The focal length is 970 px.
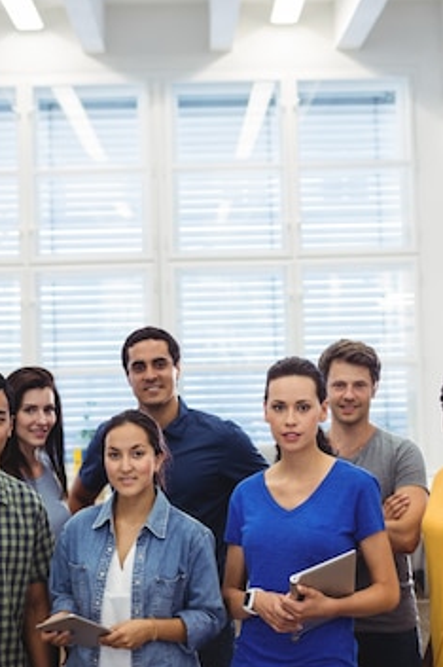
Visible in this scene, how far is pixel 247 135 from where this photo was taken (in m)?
7.56

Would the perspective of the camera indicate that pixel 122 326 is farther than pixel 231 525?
Yes

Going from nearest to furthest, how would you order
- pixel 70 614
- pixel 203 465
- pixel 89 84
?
pixel 70 614 < pixel 203 465 < pixel 89 84

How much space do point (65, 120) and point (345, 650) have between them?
604 centimetres

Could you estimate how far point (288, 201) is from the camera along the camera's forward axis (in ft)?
24.6

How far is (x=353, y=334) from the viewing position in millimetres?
7548

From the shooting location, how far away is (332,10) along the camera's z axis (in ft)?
24.2

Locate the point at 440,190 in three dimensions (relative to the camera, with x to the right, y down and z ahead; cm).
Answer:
(169, -111, 743)

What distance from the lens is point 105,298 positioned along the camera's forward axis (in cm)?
753

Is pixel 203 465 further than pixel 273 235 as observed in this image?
No

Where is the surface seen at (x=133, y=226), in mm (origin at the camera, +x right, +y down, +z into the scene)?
(-686, -835, 7530)

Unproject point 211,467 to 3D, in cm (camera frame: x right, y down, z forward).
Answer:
(-3, 39, 284)

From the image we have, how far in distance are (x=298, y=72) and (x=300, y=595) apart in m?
5.90

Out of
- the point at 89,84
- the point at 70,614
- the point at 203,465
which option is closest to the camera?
the point at 70,614

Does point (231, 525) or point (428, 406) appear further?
point (428, 406)

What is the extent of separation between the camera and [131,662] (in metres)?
2.28

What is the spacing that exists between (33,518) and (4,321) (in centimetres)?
537

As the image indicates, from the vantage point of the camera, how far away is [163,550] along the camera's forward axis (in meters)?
2.32

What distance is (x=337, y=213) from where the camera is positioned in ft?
24.8

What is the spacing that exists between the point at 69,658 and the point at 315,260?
544 centimetres

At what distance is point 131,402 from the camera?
752 centimetres

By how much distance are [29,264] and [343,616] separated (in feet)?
18.5

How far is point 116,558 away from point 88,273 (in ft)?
17.5
